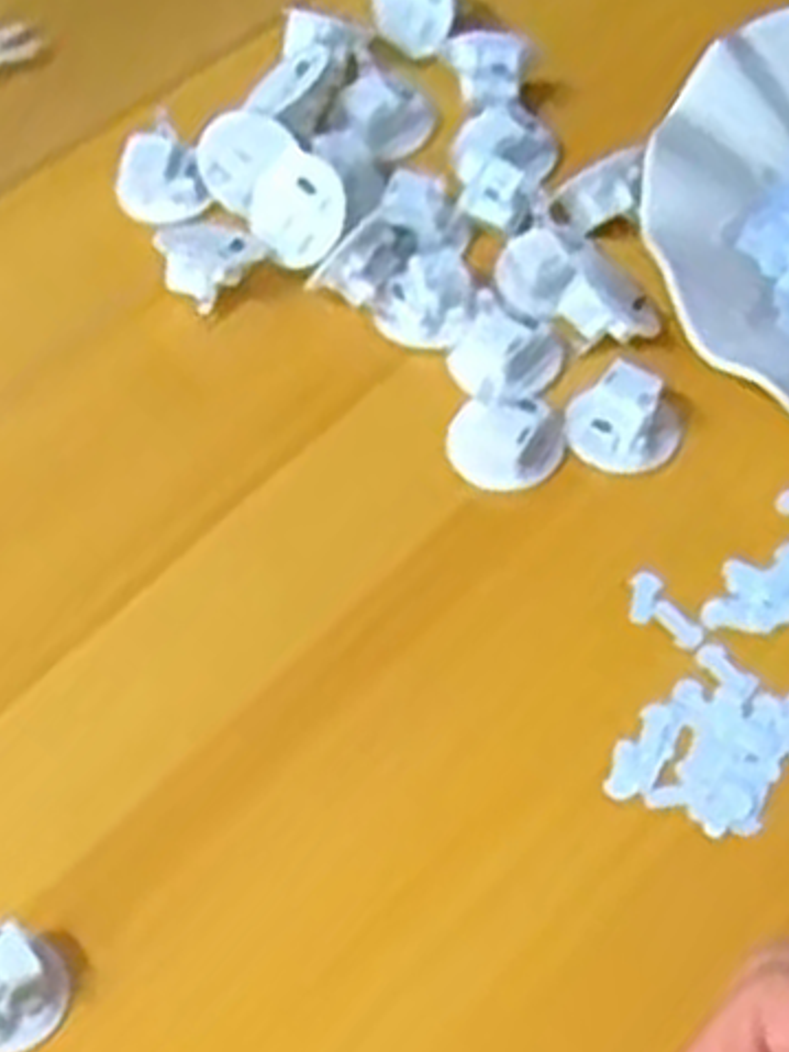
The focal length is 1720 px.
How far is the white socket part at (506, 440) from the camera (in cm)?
49.3
